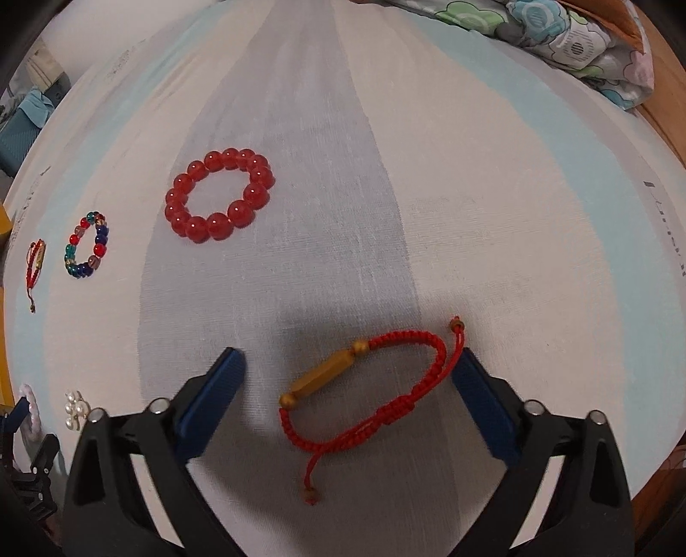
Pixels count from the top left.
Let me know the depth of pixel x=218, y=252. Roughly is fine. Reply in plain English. Somewhere near 12 cm.
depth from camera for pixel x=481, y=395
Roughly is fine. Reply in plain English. 8 cm.
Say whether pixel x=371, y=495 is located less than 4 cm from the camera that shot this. No
